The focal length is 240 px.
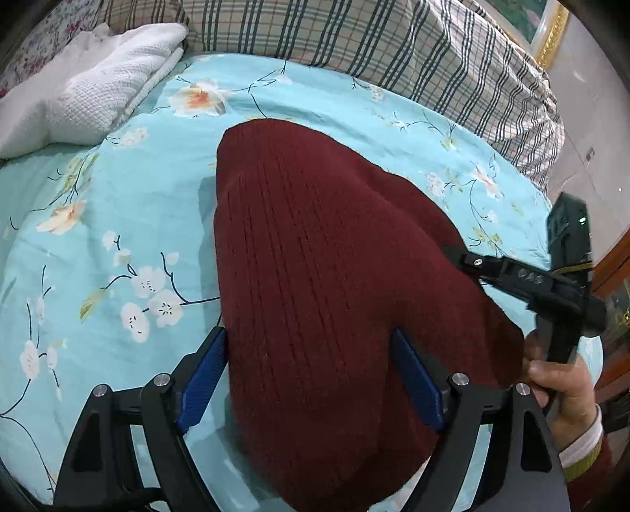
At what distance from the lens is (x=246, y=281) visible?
110mm

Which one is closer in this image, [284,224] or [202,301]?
[284,224]

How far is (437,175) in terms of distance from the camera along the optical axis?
0.368 m

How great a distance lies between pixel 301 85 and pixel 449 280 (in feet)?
1.359

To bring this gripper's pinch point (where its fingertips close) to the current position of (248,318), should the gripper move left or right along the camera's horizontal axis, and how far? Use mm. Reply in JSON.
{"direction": "left", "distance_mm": 27}

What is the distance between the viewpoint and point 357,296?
10.8cm

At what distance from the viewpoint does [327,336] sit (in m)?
0.098

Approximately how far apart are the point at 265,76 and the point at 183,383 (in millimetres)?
464

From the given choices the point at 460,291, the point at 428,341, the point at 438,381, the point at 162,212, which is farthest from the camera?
the point at 162,212

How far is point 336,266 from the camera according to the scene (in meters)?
0.113

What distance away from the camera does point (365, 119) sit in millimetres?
359

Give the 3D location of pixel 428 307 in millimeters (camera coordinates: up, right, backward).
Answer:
(-22, 62, -116)

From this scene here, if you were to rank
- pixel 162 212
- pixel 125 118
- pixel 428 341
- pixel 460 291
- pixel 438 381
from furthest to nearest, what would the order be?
pixel 125 118 > pixel 162 212 > pixel 460 291 > pixel 428 341 > pixel 438 381

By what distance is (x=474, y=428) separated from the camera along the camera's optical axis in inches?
1.75

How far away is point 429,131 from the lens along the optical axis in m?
0.423

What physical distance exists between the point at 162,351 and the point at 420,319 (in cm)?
14.6

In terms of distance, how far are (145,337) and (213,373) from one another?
2.65 inches

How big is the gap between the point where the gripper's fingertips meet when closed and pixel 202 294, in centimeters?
7.6

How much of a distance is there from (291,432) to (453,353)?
93 mm

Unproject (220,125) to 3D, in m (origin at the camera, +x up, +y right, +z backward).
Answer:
(0.177, -0.113, -0.257)

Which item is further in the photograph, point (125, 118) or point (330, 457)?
point (125, 118)

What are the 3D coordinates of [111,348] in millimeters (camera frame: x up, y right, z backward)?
(-51, -121, -106)

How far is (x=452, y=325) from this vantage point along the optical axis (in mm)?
118

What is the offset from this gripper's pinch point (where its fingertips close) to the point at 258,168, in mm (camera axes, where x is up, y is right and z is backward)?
(93, -31, -7)

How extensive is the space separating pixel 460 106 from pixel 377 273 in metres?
0.623

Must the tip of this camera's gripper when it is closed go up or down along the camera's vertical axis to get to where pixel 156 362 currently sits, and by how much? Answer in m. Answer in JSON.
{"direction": "down", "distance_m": 0.022}
